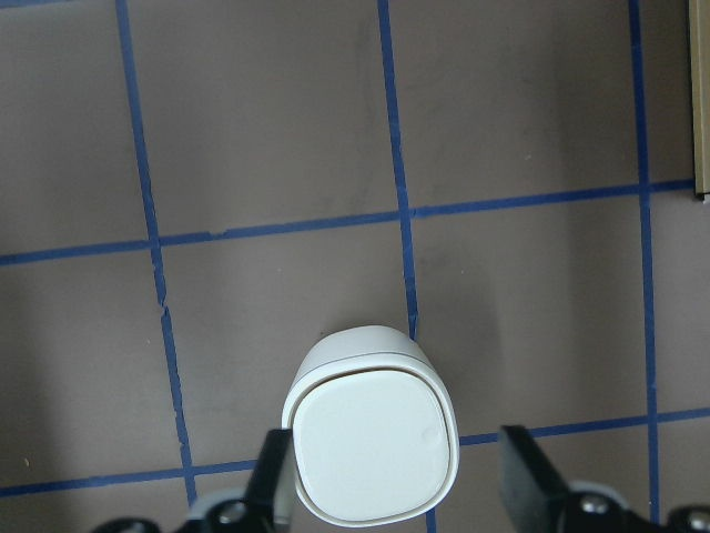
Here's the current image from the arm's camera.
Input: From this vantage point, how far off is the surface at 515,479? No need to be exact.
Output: 13 cm, roughly.
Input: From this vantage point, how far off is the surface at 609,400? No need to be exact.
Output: 52 cm, roughly.
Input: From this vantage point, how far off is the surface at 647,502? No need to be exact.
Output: 54 cm, roughly.
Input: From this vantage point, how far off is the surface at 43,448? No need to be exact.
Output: 52 cm, roughly.
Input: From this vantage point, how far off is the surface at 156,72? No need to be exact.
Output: 47 cm, roughly.
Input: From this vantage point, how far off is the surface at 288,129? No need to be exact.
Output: 48 cm, roughly.
